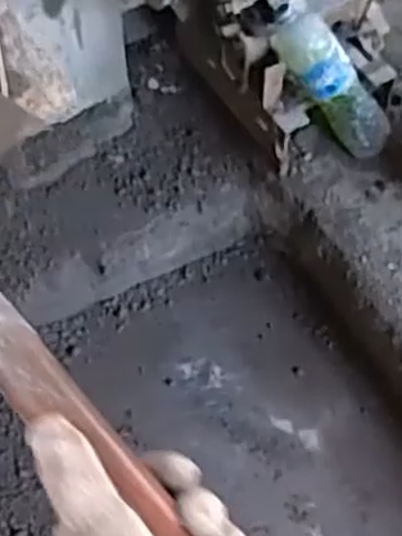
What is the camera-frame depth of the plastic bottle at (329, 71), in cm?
131.0
